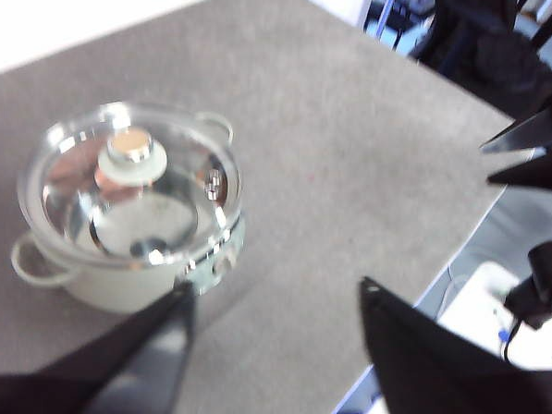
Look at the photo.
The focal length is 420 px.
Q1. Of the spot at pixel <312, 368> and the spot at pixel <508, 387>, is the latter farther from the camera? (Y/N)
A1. N

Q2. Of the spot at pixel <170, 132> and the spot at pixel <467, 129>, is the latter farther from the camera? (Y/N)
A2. Y

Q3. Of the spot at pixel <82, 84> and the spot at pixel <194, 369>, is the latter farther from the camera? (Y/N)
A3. N

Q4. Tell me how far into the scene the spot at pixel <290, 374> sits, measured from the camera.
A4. 0.511m

